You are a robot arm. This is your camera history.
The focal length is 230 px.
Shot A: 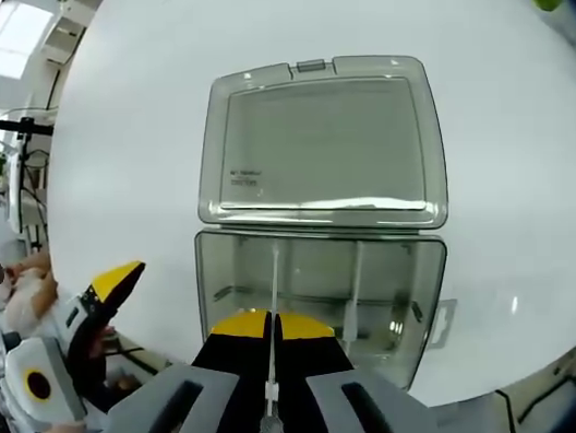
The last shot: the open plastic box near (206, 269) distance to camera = 155 mm
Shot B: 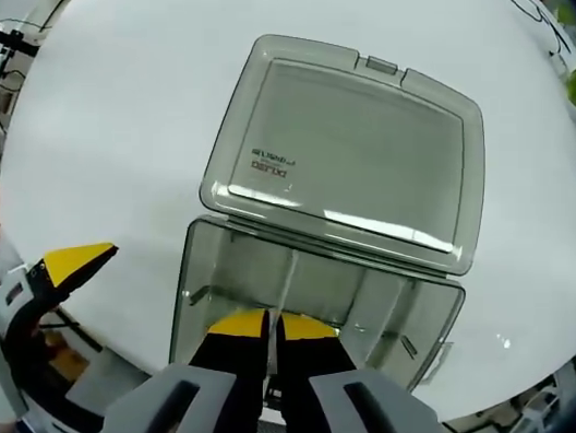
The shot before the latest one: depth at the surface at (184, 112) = 204 mm
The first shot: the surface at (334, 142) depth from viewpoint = 141 mm
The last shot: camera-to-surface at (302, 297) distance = 151 mm
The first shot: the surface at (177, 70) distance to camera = 206 mm
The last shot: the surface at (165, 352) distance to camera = 165 mm
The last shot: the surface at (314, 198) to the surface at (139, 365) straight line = 246 mm
